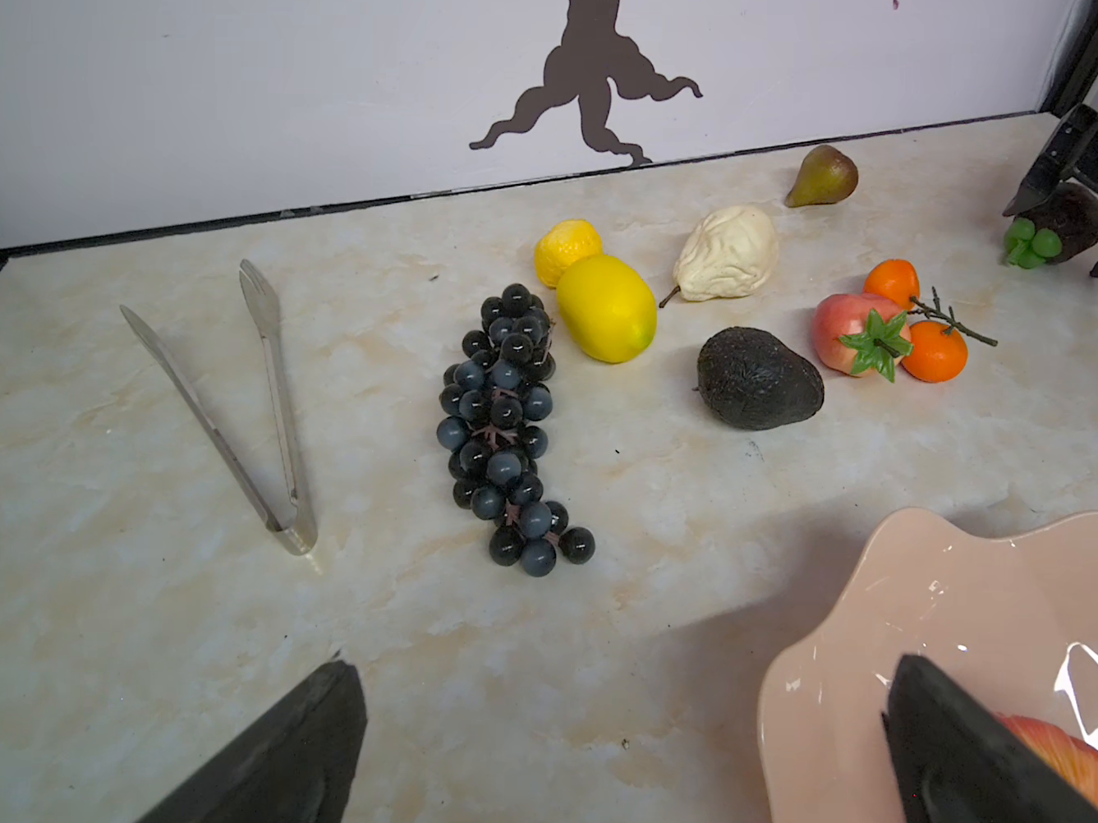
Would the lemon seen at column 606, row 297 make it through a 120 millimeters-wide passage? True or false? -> True
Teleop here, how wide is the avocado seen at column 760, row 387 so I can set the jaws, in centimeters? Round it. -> Around 8 centimeters
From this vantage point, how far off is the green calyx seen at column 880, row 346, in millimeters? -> Around 355 millimeters
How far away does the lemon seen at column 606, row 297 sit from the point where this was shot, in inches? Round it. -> Around 14 inches
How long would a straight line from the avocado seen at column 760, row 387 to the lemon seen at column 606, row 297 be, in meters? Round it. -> Around 0.11 meters
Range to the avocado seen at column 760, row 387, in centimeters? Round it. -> Around 32 centimeters
